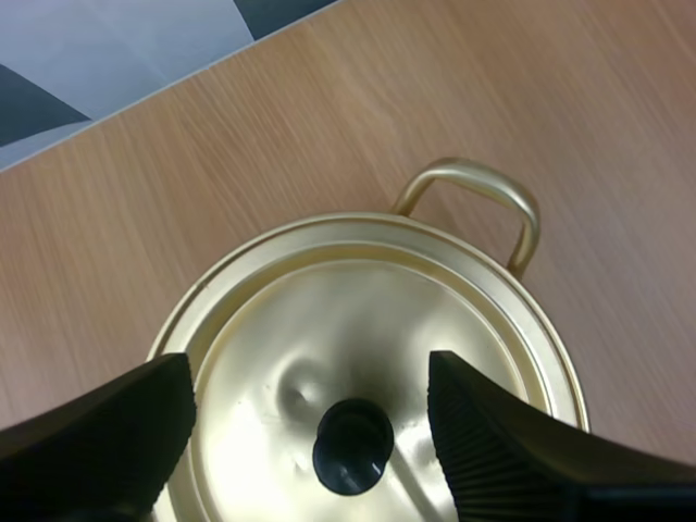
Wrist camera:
1. Guess how far the point at (4, 173) is from the lens.
The image puts the point at (4, 173) at a depth of 10.7 inches.
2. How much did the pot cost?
Can't tell from the photo.
3. What's the camera's distance to the point at (231, 344)?
The point at (231, 344) lies at roughly 6.8 inches from the camera.
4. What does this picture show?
A gold-coloured metal pot with its lid on sits on a wood-grain surface, with two dark gripper fingers on either side of the lid's black knob.
5. Camera-wise, the black round knob at (353, 446) or the point at (414, 324), which is closer?
Comparing the black round knob at (353, 446) and the point at (414, 324), the smaller distance from the camera belongs to the black round knob at (353, 446).
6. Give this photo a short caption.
Gripper over a gold pot lid
